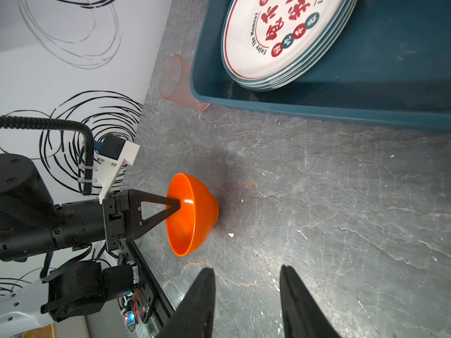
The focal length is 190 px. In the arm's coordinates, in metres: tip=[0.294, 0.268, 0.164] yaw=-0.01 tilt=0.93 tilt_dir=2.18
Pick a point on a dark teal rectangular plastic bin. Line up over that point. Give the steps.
Dark teal rectangular plastic bin: at (420, 65)
Where the gripper would land: (327, 243)
Gap right in the picture ≈ 0.104 m
Gap up in the picture ≈ 0.156 m
Picture right, in the arm's axes = (cos(yaw), sin(yaw)) = (cos(-0.01), sin(-0.01)) = (1.000, -0.010)
Picture up, in the arm's axes = (-sin(yaw), cos(yaw)) = (0.010, 1.000)
Move = gap right × picture right + gap up × picture up = 0.104 × (1.000, -0.010) + 0.156 × (0.010, 1.000) = (0.106, 0.155) m
New position = tip + move = (0.294, 0.268) + (0.106, 0.155) = (0.400, 0.423) m
Length of the move = √(0.106² + 0.155²) = 0.188 m
Lined up already (within 0.02 m)? 0.188 ≥ 0.02, so no
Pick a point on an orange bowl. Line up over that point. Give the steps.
Orange bowl: at (196, 205)
Where the gripper would land: (327, 243)
Gap right in the picture ≈ -0.153 m
Gap up in the picture ≈ 0.042 m
Picture right, in the arm's axes = (cos(yaw), sin(yaw)) = (cos(-0.01), sin(-0.01)) = (1.000, -0.010)
Picture up, in the arm's axes = (-sin(yaw), cos(yaw)) = (0.010, 1.000)
Move = gap right × picture right + gap up × picture up = -0.153 × (1.000, -0.010) + 0.042 × (0.010, 1.000) = (-0.153, 0.044) m
New position = tip + move = (0.294, 0.268) + (-0.153, 0.044) = (0.141, 0.312) m
Length of the move = √((-0.153)² + 0.044²) = 0.159 m
Lined up already (within 0.02 m)? 0.159 ≥ 0.02, so no
